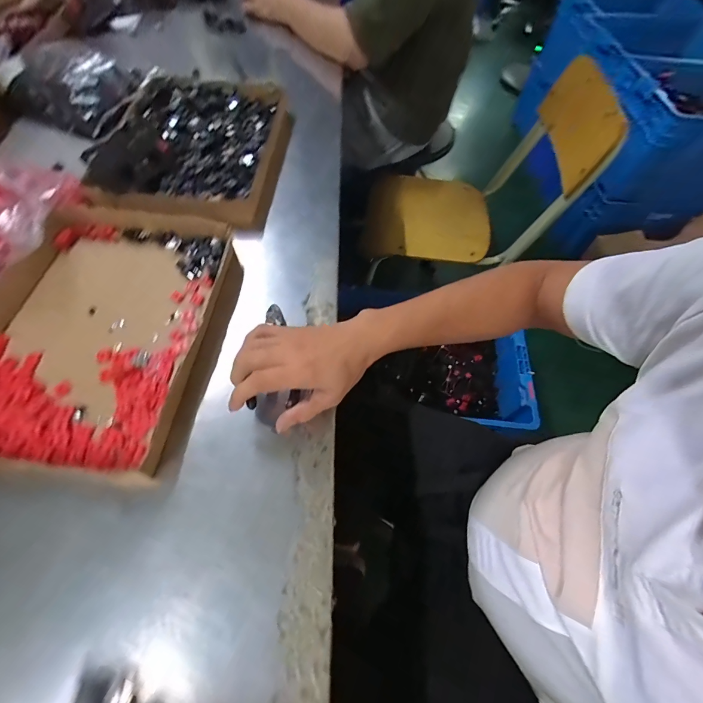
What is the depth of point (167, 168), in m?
0.51
